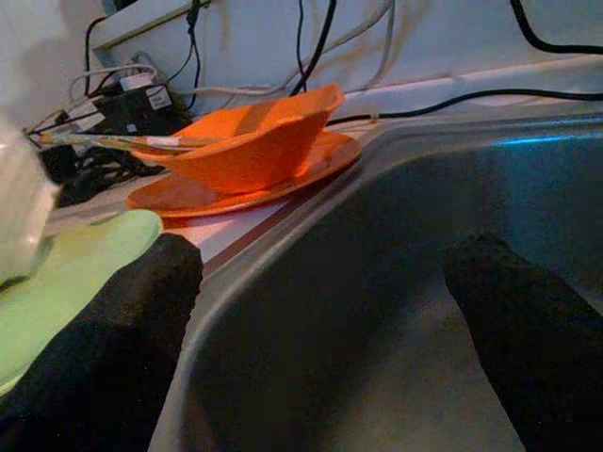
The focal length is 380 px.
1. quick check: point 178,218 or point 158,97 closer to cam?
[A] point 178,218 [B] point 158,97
[A]
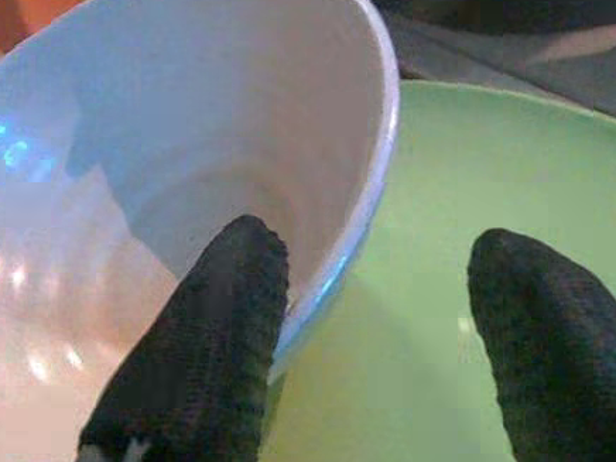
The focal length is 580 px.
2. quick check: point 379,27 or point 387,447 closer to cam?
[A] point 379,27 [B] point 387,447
[A]
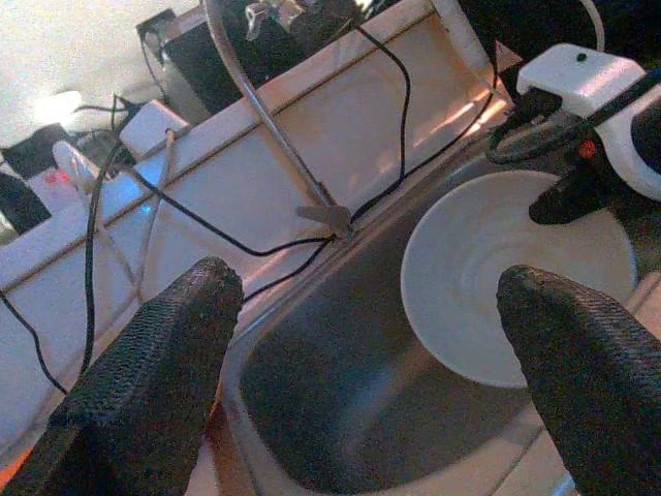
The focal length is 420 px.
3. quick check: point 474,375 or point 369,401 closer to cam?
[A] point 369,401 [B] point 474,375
[B]
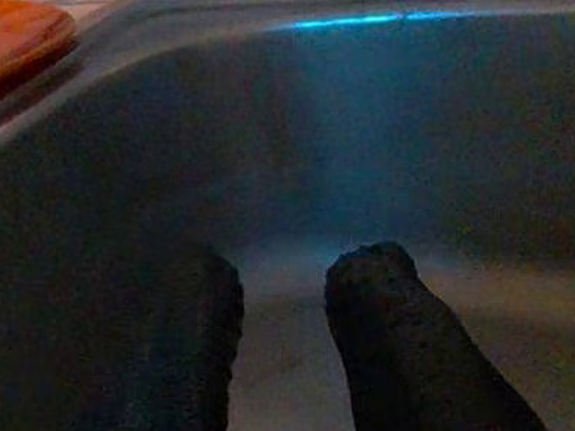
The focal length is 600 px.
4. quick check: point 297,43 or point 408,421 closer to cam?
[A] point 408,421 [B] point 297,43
[A]
